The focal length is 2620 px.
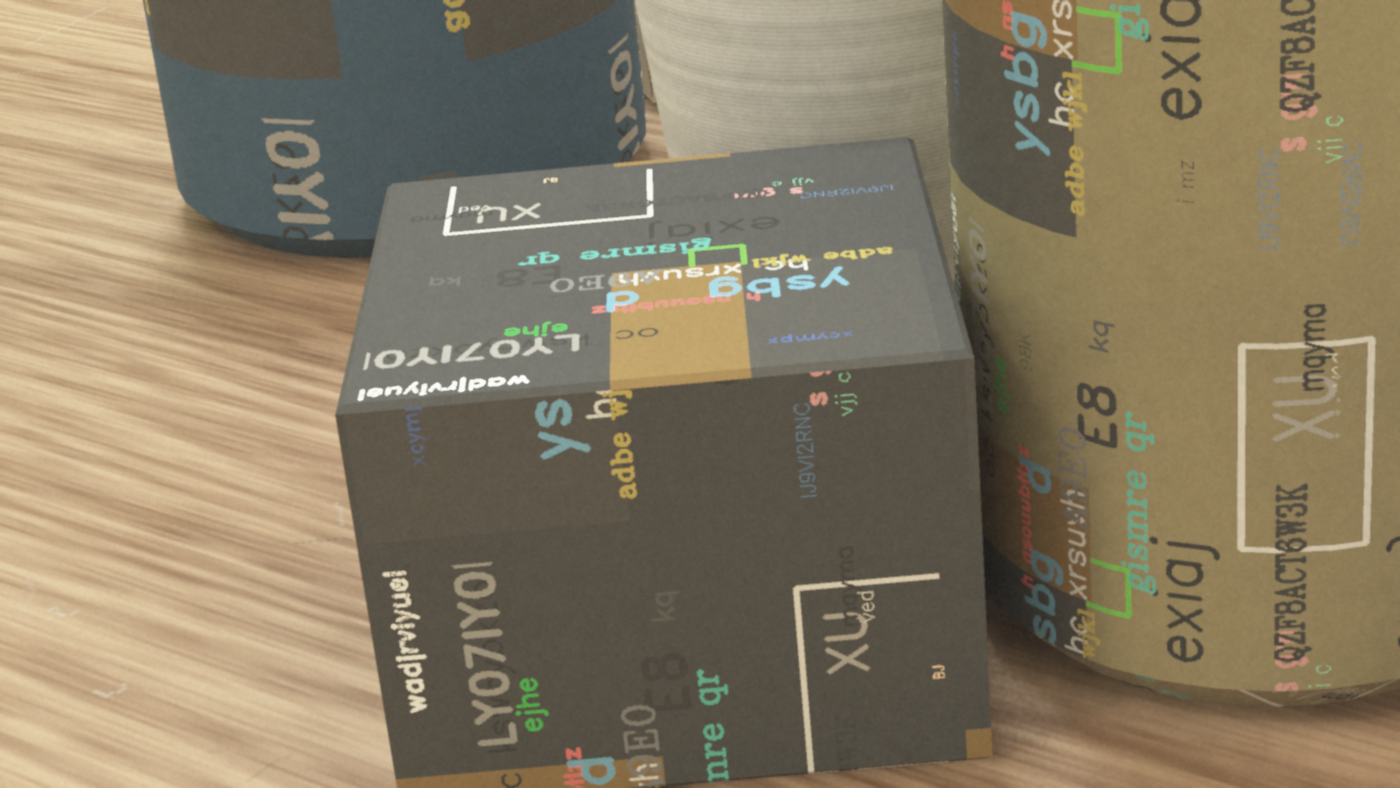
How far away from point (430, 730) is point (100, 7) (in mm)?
351

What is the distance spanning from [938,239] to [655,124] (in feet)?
0.661

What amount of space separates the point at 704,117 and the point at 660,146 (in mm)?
126

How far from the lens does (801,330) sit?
286 mm

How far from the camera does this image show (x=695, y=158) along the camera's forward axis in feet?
1.103

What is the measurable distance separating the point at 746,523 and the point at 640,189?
59mm

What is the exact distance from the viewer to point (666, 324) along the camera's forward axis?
0.291m

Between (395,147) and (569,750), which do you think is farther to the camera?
(395,147)

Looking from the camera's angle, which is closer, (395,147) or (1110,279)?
(1110,279)

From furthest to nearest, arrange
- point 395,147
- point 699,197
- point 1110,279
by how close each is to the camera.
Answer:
point 395,147, point 699,197, point 1110,279

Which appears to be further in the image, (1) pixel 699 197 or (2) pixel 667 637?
(1) pixel 699 197

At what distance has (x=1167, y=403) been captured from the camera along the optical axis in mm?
285

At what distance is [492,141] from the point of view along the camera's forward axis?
1.452 ft

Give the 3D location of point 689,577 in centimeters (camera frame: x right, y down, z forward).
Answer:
(-0.1, 2.0, 28.9)

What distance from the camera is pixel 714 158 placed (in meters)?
0.336

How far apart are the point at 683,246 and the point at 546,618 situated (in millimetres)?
49

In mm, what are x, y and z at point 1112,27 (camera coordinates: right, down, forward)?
(43, -38, 270)

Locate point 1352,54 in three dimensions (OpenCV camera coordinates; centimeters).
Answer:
(6.6, -3.4, 26.4)

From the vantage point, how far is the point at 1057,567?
1.000ft

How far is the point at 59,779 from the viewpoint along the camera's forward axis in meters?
0.314

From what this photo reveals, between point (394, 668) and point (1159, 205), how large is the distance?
0.323 ft

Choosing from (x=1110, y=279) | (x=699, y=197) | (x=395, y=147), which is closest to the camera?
(x=1110, y=279)

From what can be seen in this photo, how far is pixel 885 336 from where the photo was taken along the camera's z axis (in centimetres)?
28.3
